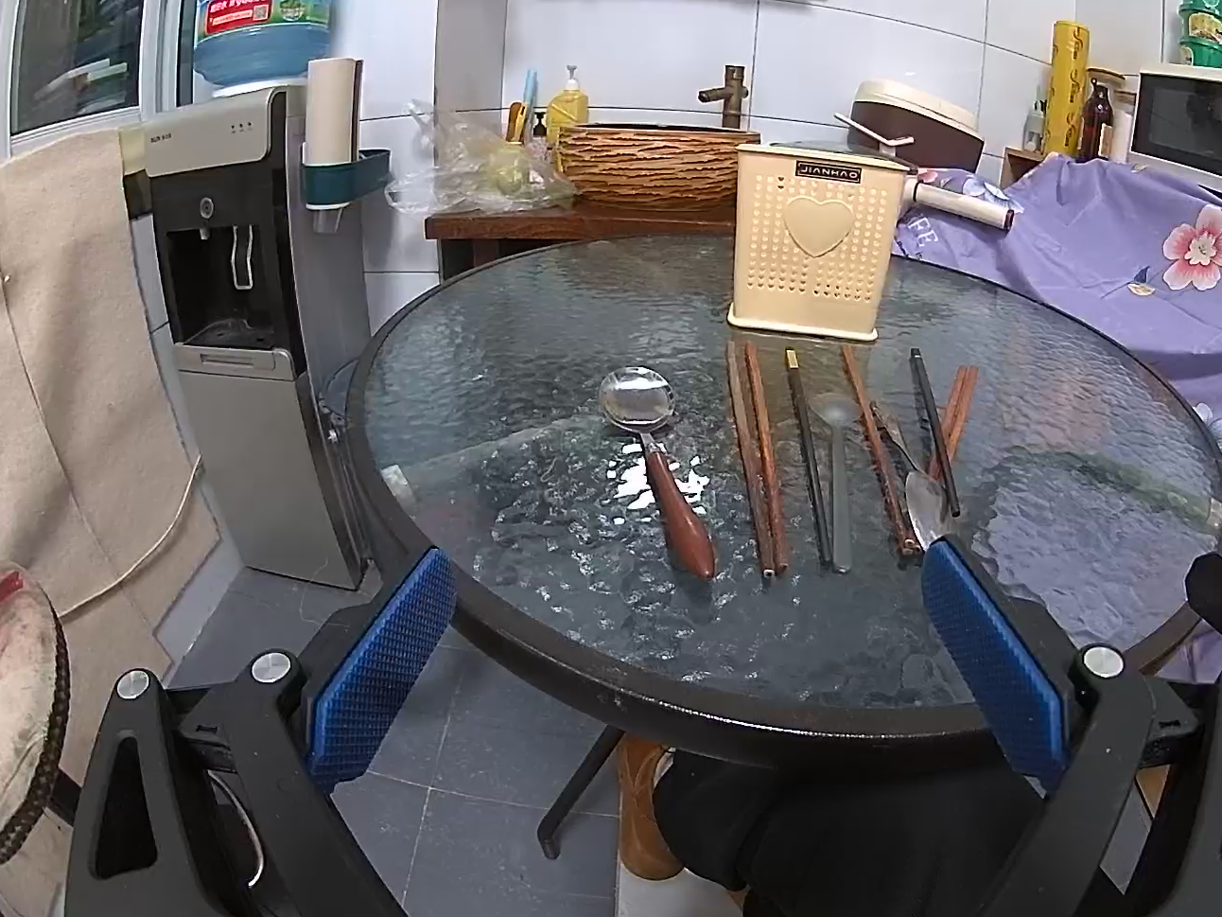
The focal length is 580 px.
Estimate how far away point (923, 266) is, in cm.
78.1
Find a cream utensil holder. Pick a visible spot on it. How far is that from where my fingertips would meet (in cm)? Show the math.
Where the fingertips would meet: pixel (690, 528), depth ≈ 13.1 cm
Cream utensil holder: pixel (815, 216), depth ≈ 45.2 cm
Ahead = object depth - fingertip depth = 45.2 - 13.1 = 32.1 cm
Right of the fingertips ≈ 10.1 cm
Down from the fingertips ≈ -16.5 cm
Total distance = √(ahead² + right² + down²) = √(32.1² + 10.1² + (-16.5)²) = 37.5 cm
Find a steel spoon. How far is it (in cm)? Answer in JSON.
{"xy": [637, 399], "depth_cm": 34.3}
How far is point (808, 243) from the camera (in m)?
0.464
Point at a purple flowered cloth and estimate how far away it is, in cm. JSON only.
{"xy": [1173, 292], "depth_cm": 68.5}
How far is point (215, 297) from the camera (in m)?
0.744
